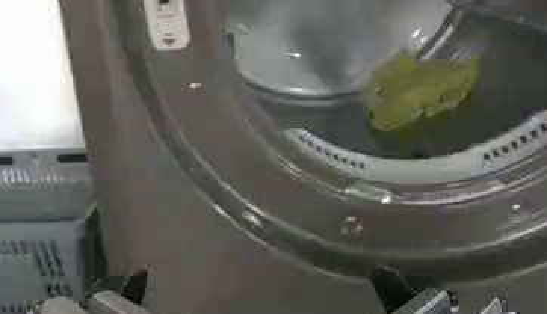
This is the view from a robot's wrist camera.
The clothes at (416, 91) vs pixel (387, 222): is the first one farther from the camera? yes
